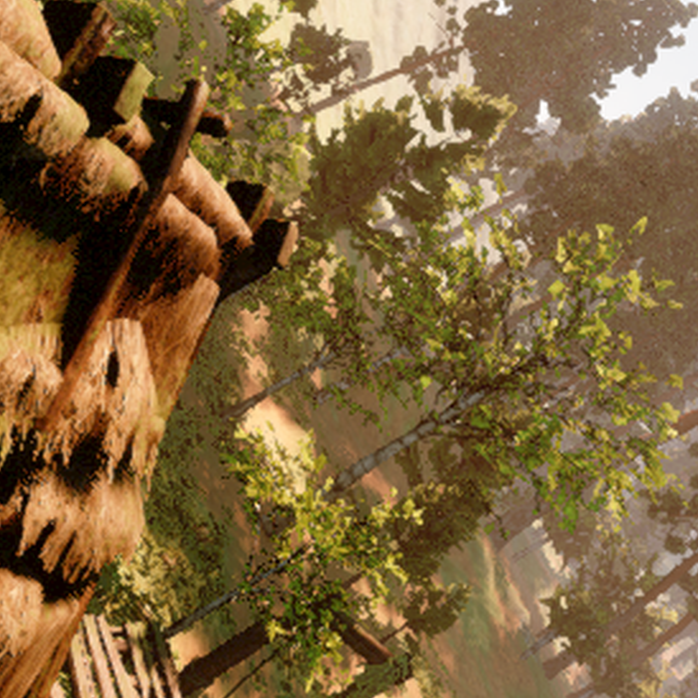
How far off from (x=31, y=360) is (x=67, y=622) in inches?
74.7

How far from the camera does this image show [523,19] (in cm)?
4791

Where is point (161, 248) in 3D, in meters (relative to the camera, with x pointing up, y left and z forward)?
(0.66, 1.10, 5.31)

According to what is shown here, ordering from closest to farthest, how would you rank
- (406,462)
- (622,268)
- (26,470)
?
(26,470)
(406,462)
(622,268)

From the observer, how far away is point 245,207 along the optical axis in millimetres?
6256

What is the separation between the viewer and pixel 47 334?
488 centimetres

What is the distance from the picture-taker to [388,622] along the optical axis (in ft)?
112

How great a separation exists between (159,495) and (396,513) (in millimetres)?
7559

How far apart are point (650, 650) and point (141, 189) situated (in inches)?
2447

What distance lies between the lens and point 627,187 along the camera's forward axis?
5106 cm

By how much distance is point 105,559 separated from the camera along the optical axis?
5642mm

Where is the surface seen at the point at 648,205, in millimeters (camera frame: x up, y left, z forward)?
(9419, -19724, 50479)

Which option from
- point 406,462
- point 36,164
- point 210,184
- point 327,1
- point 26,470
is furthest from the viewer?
point 327,1

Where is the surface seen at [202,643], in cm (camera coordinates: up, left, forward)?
(-605, 285, 1999)

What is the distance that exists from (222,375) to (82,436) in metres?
25.0

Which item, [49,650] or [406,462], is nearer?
[49,650]

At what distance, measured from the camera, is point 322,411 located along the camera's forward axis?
4085cm

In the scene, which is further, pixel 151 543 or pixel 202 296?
pixel 151 543

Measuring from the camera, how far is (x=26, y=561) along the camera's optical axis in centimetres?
536

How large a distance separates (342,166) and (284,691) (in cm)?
1970

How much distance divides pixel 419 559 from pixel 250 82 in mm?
16366

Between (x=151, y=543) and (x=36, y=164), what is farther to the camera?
(x=151, y=543)

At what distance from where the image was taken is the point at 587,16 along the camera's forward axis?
50469 millimetres
